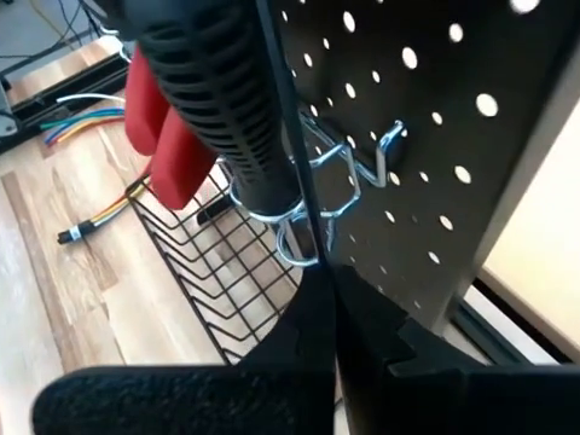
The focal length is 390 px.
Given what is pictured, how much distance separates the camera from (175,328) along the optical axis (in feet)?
1.344

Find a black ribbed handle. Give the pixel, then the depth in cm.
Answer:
(215, 103), 9.5 cm

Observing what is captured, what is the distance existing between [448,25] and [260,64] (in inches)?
2.09

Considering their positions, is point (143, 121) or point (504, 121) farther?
point (143, 121)

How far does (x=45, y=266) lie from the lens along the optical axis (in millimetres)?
481

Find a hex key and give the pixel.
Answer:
[291, 121]

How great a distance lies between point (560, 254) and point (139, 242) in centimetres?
46.2

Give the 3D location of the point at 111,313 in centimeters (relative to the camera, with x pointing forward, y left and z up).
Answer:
(43.2, 19.5, -10.5)

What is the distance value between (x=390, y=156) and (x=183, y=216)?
1.228 ft

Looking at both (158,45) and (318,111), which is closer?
(158,45)

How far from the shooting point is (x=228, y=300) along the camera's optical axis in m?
0.414

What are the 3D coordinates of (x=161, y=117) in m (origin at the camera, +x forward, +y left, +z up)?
(0.144, 0.047, 0.036)

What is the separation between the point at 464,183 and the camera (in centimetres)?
13.4

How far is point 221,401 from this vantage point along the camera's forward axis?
1.37 inches

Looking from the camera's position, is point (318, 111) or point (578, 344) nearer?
point (318, 111)

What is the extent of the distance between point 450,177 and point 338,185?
7.4cm

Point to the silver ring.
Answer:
[299, 230]

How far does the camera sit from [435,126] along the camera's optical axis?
12.9cm

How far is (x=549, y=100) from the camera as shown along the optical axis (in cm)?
9.6

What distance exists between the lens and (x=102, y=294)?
0.448 metres
